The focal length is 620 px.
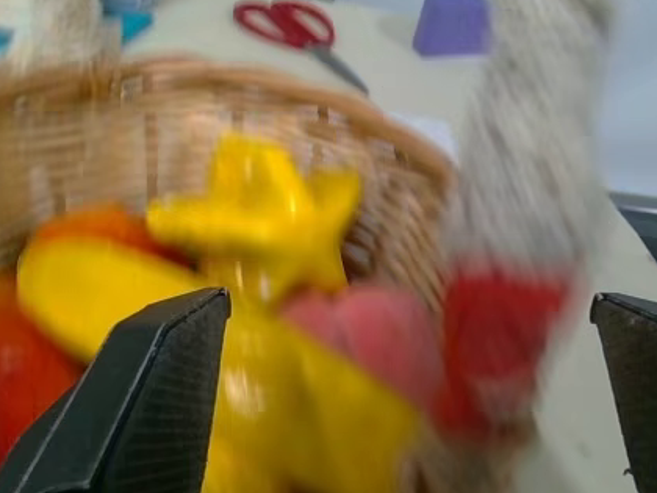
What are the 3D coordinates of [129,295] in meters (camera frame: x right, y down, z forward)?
(-0.057, 0.014, 0.179)

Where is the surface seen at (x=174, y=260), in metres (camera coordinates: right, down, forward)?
(-0.053, 0.005, 0.215)

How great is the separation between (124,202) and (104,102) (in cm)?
3.8

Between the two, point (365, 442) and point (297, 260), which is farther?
point (297, 260)

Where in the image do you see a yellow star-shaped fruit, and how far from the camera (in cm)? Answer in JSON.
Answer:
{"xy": [262, 208], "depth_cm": 20.8}

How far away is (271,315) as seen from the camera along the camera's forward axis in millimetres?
192

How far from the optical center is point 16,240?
8.96 inches

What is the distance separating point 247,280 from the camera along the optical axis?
205 mm

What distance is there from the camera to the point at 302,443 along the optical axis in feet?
0.494

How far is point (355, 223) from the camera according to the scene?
0.248 m

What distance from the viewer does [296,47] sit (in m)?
0.567

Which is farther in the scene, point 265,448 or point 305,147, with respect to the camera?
point 305,147

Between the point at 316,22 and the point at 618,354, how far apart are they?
591mm

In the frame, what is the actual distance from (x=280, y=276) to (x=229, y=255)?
1.8 cm

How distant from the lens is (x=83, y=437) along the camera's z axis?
61 mm

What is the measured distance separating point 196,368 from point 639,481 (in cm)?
6.5

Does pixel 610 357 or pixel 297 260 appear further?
pixel 297 260

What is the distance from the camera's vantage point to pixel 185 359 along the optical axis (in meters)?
0.081
